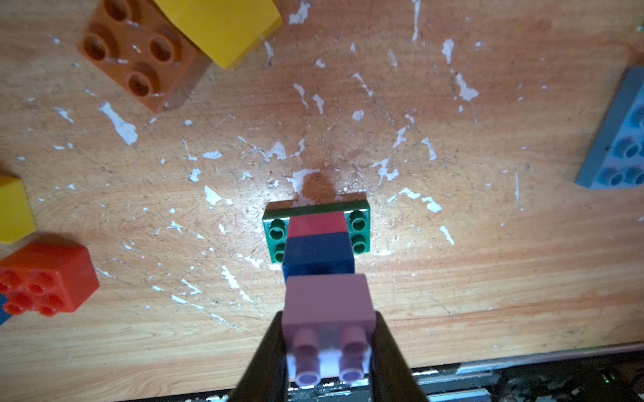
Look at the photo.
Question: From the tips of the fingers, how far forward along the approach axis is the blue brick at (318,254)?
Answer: 1.6 cm

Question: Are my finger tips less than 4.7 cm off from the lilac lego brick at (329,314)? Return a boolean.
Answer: true

